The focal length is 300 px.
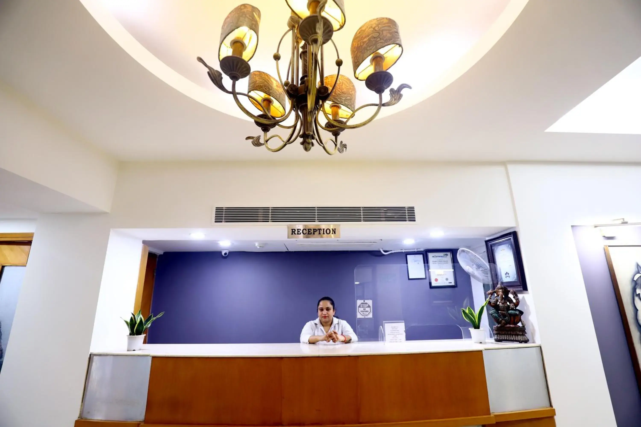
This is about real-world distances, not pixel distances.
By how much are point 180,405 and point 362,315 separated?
168cm

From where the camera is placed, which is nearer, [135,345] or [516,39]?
[516,39]

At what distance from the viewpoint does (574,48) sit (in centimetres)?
155

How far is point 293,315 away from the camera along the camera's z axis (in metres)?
4.42

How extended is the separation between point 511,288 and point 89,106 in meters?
3.57

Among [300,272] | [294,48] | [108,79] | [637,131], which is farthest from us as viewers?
[300,272]

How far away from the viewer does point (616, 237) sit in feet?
8.76

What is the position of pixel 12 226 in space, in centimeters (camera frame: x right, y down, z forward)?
(-327, 13, 320)

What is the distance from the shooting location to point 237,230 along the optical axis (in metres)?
2.67

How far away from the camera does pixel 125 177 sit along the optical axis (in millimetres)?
2715

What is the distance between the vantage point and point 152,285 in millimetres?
4445

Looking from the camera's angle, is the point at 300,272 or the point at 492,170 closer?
the point at 492,170

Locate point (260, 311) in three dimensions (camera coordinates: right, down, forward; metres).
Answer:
(-0.87, 1.43, 4.42)

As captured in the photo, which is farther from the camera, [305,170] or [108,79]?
[305,170]

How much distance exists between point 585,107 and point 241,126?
2.74m

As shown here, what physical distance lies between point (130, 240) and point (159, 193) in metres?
0.63

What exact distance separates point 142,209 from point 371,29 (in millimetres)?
2405

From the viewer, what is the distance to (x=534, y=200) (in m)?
2.72

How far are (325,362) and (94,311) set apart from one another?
186 centimetres

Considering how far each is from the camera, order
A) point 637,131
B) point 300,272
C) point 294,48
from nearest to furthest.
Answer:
point 294,48 < point 637,131 < point 300,272

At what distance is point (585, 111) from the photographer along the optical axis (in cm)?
245

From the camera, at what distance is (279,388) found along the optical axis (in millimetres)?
2135

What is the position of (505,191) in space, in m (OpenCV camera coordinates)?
(1.70, -0.20, 2.77)
